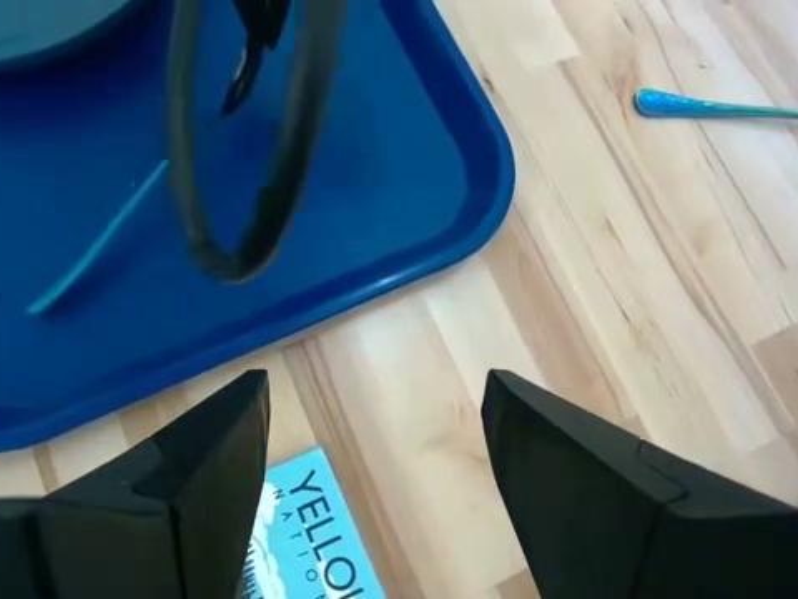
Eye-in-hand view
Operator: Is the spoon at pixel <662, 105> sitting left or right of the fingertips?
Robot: Right
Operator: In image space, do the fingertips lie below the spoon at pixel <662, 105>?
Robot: Yes
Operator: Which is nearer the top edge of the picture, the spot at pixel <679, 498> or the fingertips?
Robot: The fingertips
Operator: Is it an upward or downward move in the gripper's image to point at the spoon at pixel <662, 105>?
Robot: Up
